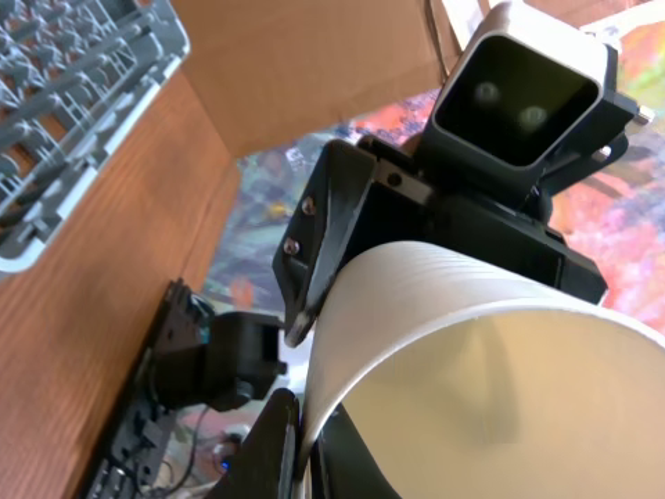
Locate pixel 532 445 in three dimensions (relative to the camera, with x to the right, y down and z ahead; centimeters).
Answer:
(5.5, 5.4, 12.7)

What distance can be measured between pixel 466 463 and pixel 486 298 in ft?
0.246

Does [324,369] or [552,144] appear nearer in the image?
[324,369]

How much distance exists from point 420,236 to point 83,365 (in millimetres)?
382

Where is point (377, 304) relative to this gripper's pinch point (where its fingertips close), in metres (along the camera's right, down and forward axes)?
(0.016, -0.022, 0.002)

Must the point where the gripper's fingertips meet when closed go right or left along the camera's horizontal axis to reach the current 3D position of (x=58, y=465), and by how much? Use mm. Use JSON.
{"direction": "left", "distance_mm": 228}

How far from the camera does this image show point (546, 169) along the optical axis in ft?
0.585

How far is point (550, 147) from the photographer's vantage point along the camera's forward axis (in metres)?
0.167

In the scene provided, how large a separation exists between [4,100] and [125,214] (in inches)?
7.19

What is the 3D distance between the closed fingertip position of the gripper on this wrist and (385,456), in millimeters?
50

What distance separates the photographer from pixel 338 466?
62 mm

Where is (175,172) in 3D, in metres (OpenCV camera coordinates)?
(-0.245, -0.120, 0.686)

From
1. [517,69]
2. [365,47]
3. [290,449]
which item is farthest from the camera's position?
[365,47]

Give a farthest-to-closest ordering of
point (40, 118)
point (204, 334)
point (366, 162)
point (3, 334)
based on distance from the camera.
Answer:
point (204, 334)
point (40, 118)
point (3, 334)
point (366, 162)

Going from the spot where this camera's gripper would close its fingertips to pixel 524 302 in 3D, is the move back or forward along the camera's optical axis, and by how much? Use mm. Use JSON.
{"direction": "back", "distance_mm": 18}

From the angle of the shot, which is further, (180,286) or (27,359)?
(180,286)

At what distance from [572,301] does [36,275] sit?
0.453 meters

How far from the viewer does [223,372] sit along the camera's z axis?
0.401m

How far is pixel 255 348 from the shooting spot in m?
0.420

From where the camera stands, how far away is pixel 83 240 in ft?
1.532

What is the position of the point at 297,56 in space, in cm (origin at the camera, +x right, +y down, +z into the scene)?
(-6.3, -34.4, 79.7)

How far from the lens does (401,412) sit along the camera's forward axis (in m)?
0.140

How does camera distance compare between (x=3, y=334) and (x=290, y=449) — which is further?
(x=3, y=334)

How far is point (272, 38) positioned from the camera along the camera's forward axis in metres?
0.779

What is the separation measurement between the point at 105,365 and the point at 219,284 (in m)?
0.670

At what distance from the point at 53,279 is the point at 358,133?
2.026ft

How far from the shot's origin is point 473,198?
0.184 m
